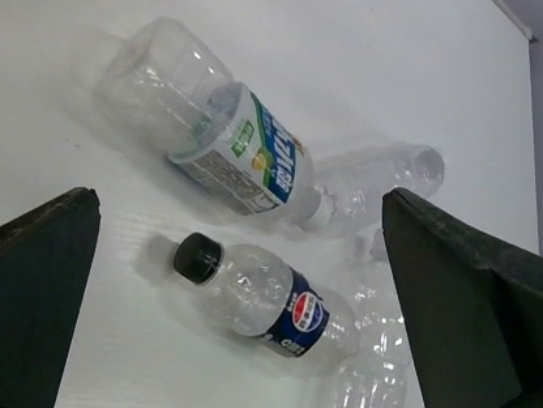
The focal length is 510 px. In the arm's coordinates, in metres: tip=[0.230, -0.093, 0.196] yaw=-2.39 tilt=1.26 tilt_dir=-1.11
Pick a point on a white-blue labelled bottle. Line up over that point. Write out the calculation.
White-blue labelled bottle: at (218, 128)
Going straight down, the gripper lands at: (27, 236)
Error right in the picture ≈ 0.088 m
Error up in the picture ≈ 0.067 m
Picture right, in the arm's axes = (cos(yaw), sin(yaw)) = (cos(-2.39), sin(-2.39)) = (-0.731, -0.683)
Picture up, in the arm's axes = (-sin(yaw), cos(yaw)) = (0.683, -0.731)
Move = error right × picture right + error up × picture up = 0.088 × (-0.731, -0.683) + 0.067 × (0.683, -0.731) = (-0.019, -0.109) m
New position = tip + move = (0.230, -0.093) + (-0.019, -0.109) = (0.211, -0.202) m
Length of the move = √((-0.019)² + (-0.109)²) = 0.111 m
Already lined up (within 0.02 m)? 0.111 ≥ 0.02, so no
